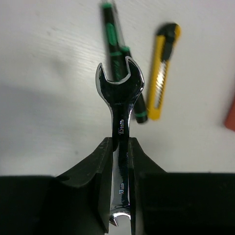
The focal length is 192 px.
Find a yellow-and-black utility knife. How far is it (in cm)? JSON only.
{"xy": [164, 68], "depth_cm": 25.4}
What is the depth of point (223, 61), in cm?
30.9
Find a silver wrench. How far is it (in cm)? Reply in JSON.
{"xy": [120, 98], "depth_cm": 12.9}
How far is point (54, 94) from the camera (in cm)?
20.2
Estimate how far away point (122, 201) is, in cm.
13.7
